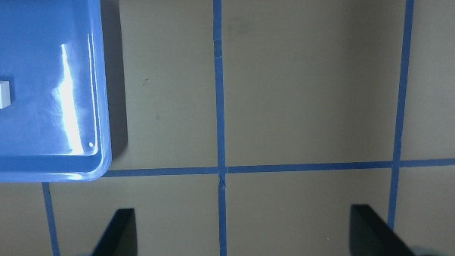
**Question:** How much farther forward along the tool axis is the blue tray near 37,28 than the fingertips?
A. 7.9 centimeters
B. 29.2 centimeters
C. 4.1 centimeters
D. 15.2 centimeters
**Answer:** B.

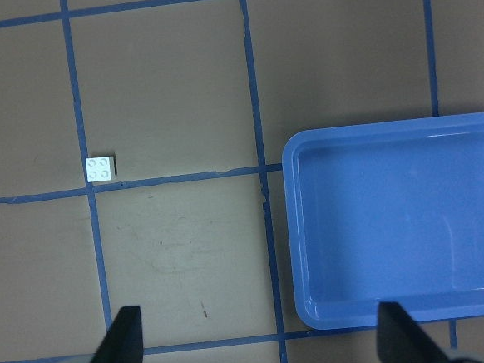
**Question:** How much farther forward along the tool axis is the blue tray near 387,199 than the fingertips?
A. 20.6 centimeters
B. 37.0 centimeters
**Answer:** B.

